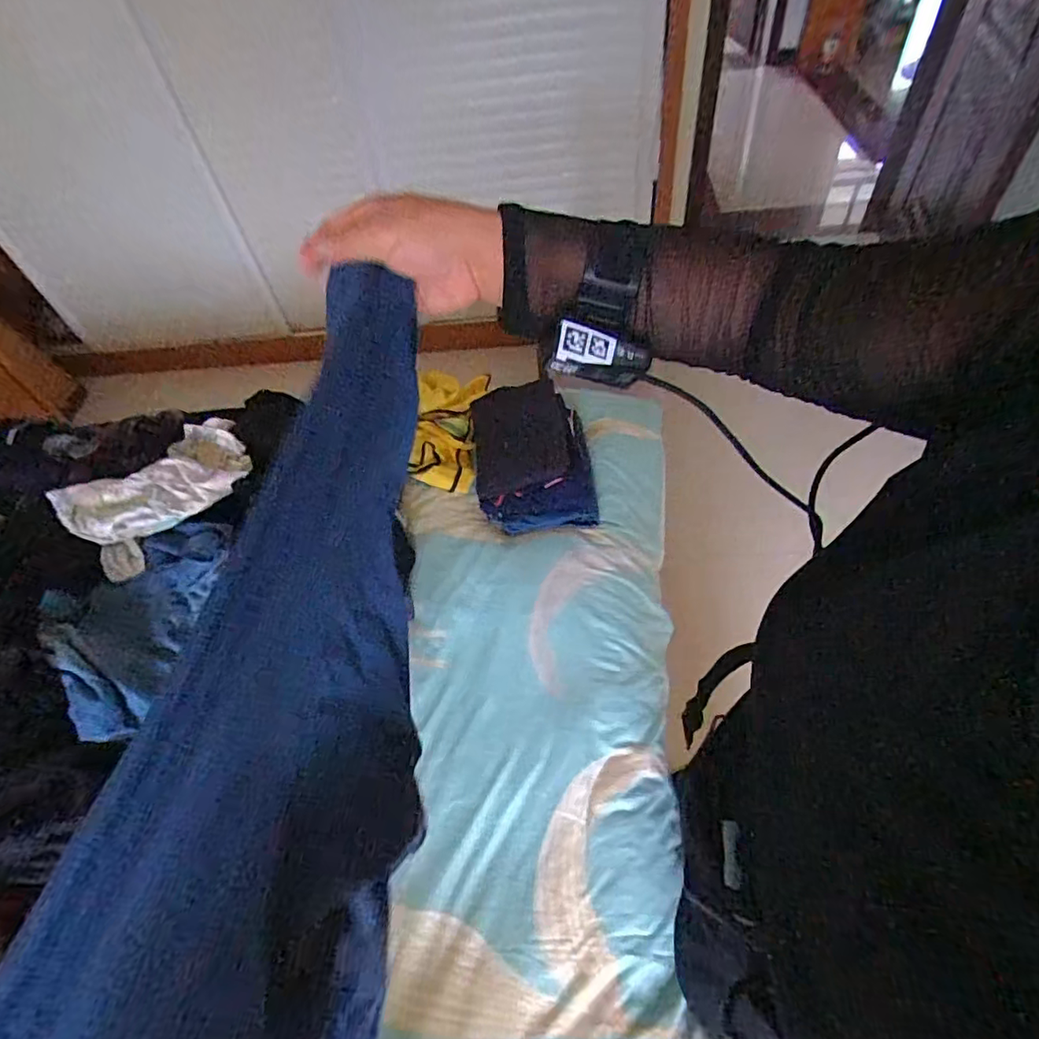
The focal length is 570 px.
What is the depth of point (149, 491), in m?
0.941
